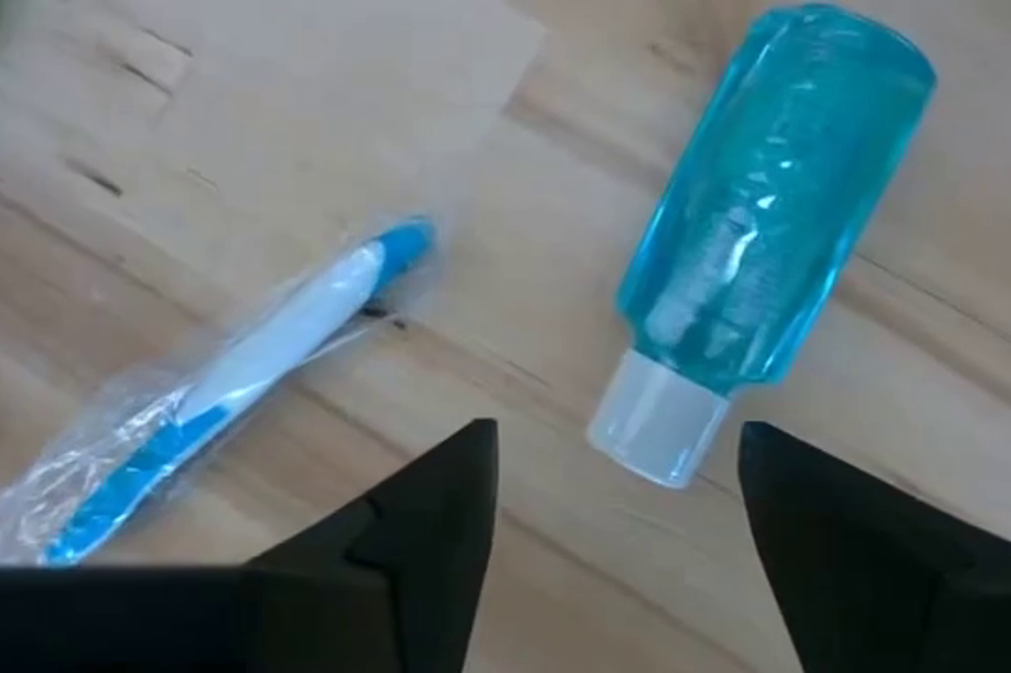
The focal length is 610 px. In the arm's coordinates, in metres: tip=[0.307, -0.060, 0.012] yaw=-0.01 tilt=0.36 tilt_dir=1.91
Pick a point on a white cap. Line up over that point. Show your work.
White cap: pixel (660, 418)
Going straight down, the gripper lands at: (621, 439)
Offset right in the image ≈ 0.007 m
Offset up in the image ≈ 0.004 m
Image right, in the arm's axes = (cos(yaw), sin(yaw)) = (cos(-0.01), sin(-0.01)) = (1.000, -0.010)
Image up, in the arm's axes = (-sin(yaw), cos(yaw)) = (0.010, 1.000)
Move = offset right × image right + offset up × image up = 0.007 × (1.000, -0.010) + 0.004 × (0.010, 1.000) = (0.007, 0.004) m
Target = tip + move = (0.307, -0.060) + (0.007, 0.004) = (0.314, -0.056) m
Distance to move = √(0.007² + 0.004²) = 0.008 m
Lined up before moving (within 0.02 m)? 0.008 < 0.02, so yes
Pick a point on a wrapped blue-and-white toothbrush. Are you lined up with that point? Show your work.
Wrapped blue-and-white toothbrush: pixel (245, 384)
Going straight down, the gripper lands at: (621, 439)
Offset right in the image ≈ -0.083 m
Offset up in the image ≈ 0.008 m
Image right, in the arm's axes = (cos(yaw), sin(yaw)) = (cos(-0.01), sin(-0.01)) = (1.000, -0.010)
Image up, in the arm's axes = (-sin(yaw), cos(yaw)) = (0.010, 1.000)
Move = offset right × image right + offset up × image up = -0.083 × (1.000, -0.010) + 0.008 × (0.010, 1.000) = (-0.083, 0.009) m
Target = tip + move = (0.307, -0.060) + (-0.083, 0.009) = (0.224, -0.051) m
Distance to move = √((-0.083)² + 0.009²) = 0.083 m
Lined up (within 0.02 m)? 0.083 ≥ 0.02, so no
